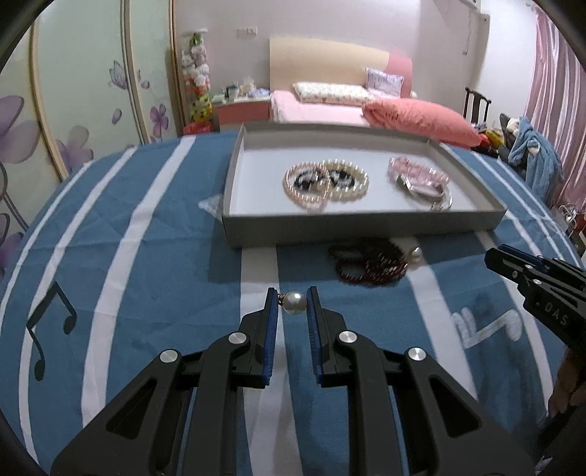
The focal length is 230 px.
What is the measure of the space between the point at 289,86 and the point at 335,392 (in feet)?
7.200

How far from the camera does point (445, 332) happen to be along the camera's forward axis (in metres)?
0.129

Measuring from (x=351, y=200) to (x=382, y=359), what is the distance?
182mm

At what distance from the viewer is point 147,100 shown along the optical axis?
1093 mm

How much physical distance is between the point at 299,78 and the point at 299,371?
218.9 cm

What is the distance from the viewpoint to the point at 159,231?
188 mm

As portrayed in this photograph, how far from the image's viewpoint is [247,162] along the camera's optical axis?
0.896 ft

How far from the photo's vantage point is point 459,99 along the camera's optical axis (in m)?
1.879

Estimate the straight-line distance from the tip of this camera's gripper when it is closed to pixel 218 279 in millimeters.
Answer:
60

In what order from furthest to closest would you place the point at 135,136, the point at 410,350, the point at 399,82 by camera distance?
the point at 399,82 → the point at 135,136 → the point at 410,350

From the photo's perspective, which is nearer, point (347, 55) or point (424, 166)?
point (424, 166)

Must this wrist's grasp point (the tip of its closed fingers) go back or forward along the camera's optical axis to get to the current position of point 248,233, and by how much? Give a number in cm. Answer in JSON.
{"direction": "forward", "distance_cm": 3.5}

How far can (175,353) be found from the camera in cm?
6.1

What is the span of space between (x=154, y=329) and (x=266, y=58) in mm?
2217

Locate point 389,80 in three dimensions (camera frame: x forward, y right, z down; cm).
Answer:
(164.2, 93.9, -152.1)

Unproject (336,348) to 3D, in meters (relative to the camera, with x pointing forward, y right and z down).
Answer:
(0.072, 0.016, 0.039)

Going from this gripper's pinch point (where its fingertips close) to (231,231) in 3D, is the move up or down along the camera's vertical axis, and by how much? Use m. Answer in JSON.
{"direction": "up", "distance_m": 0.039}

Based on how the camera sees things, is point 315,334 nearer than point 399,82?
Yes

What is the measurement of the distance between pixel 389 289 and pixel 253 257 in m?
0.107

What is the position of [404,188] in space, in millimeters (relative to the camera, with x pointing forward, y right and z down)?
(244, 135, -59)

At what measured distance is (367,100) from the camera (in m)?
1.518

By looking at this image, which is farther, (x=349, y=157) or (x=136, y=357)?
(x=349, y=157)

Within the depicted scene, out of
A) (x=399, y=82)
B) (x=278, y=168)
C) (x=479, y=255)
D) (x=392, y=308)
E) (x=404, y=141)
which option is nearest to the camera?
(x=392, y=308)

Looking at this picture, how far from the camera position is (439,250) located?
0.600 feet

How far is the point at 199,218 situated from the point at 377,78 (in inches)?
88.61

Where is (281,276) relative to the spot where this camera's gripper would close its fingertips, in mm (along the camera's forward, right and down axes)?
(32, -8, -7)

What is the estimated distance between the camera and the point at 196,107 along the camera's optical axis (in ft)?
5.317
